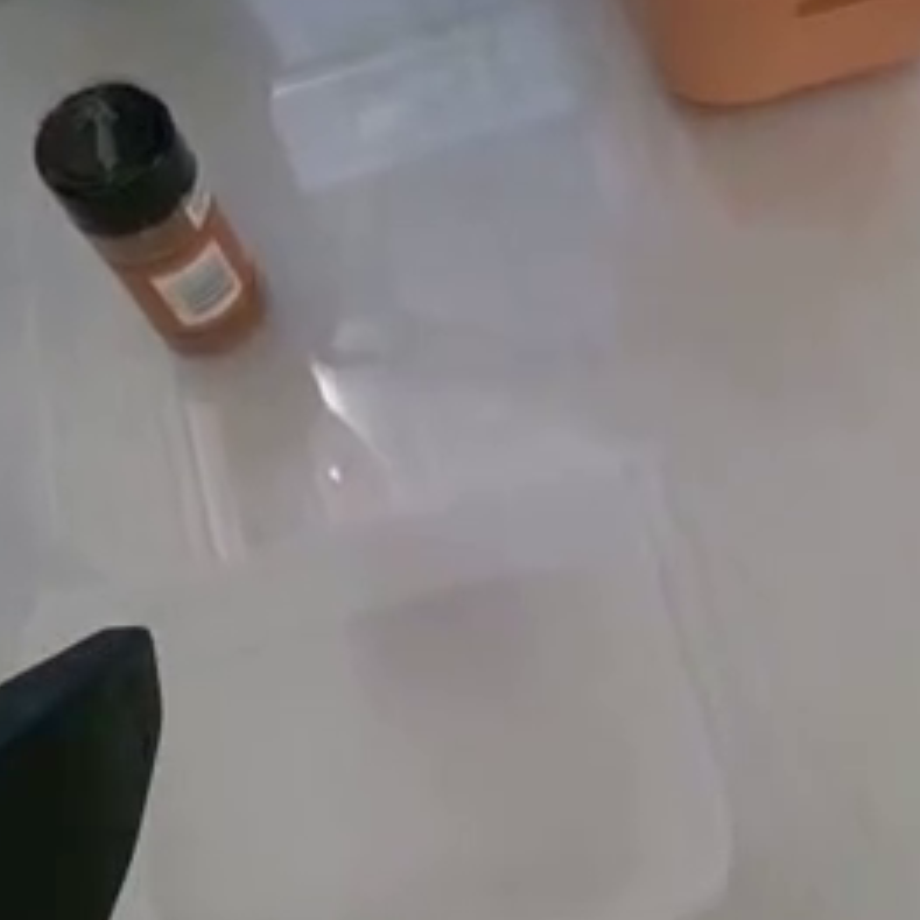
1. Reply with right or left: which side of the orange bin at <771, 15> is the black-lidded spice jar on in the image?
Left
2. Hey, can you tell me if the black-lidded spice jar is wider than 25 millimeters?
Yes
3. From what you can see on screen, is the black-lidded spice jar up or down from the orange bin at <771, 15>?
Down
